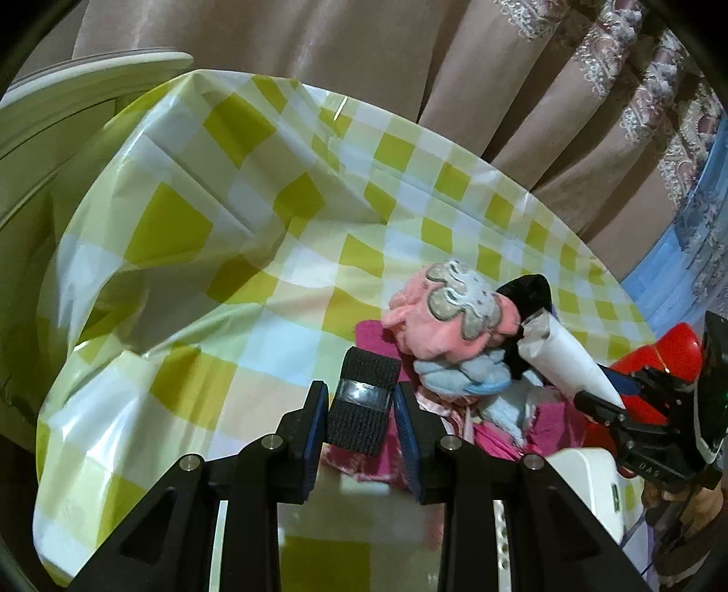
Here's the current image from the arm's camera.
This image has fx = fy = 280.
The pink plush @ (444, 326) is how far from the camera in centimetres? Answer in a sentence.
The pink plush @ (444, 326) sits about 19.1 cm away.
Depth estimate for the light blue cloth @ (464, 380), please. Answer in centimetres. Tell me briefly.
Close to 19.0 cm.
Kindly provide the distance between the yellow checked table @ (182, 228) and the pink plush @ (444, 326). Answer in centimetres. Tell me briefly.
Somewhere around 19.3 cm.
